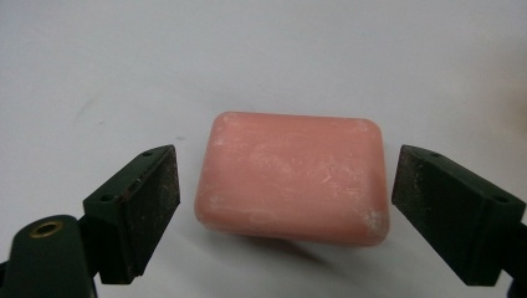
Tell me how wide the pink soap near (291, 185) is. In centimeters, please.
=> approx. 7.3 cm
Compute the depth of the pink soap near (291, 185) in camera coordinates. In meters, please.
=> approx. 0.106 m
